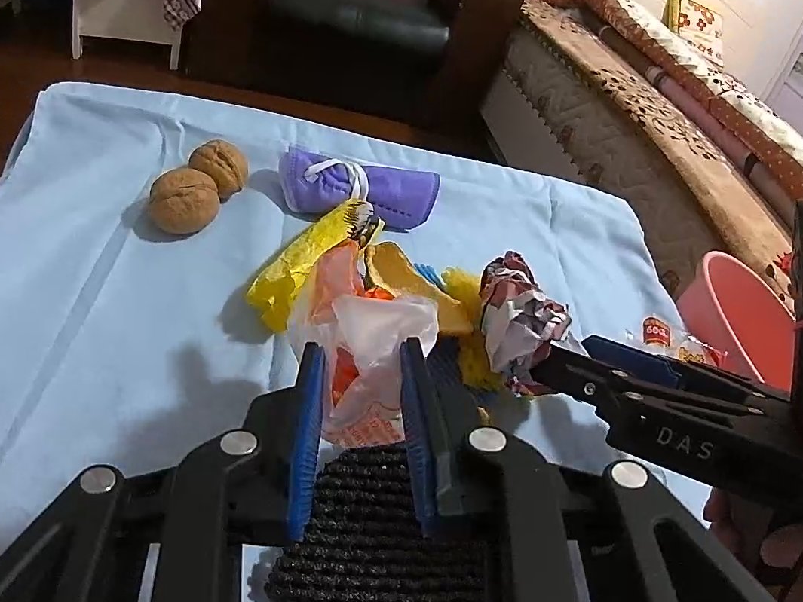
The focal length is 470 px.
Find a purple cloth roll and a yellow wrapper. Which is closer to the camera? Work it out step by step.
Purple cloth roll: pixel (315, 181), depth ~ 27.7 cm
Yellow wrapper: pixel (274, 291), depth ~ 20.8 cm
Comparison: 20.8 < 27.7
Closer: yellow wrapper
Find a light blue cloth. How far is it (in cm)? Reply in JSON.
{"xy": [59, 338], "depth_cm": 17.6}
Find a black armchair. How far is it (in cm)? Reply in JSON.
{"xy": [282, 29], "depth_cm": 119.9}
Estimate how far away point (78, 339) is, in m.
0.180
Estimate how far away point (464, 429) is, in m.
0.083
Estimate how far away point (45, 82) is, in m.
1.115
